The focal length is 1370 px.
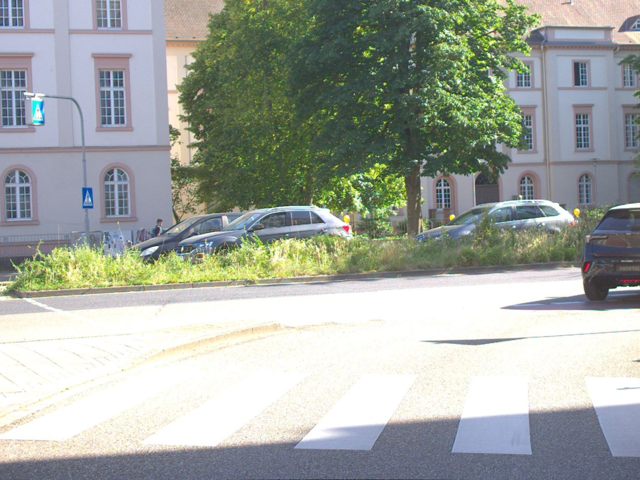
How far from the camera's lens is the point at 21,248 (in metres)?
56.2

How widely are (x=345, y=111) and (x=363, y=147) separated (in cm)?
367

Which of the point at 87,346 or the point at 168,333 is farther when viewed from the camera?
the point at 168,333

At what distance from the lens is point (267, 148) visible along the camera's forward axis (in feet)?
191

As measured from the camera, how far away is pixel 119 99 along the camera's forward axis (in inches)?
2277

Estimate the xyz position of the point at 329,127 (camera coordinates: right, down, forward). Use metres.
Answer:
(0.39, -4.76, 58.04)

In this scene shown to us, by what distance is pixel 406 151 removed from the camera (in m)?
52.2

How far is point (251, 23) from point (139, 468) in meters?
52.8

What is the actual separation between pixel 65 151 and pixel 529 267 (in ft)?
101

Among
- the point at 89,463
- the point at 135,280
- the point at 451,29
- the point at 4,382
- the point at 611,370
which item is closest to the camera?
the point at 89,463

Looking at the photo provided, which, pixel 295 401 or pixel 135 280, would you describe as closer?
pixel 295 401

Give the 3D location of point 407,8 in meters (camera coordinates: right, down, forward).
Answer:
(3.18, -8.42, 50.06)

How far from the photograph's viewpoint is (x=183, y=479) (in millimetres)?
7997

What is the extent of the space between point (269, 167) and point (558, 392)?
4617 cm

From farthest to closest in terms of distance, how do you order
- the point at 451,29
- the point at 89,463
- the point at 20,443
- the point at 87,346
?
the point at 451,29, the point at 87,346, the point at 20,443, the point at 89,463

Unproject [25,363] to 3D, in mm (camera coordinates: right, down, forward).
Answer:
(-2964, 1228, 13820)

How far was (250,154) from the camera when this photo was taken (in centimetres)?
6101

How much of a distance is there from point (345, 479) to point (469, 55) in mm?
42331

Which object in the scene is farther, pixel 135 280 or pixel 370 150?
pixel 370 150

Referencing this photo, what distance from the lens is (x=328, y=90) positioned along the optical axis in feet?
180

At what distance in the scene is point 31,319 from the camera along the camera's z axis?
20.6 m

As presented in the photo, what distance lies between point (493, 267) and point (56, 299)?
389 inches

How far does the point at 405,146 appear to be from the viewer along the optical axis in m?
50.1
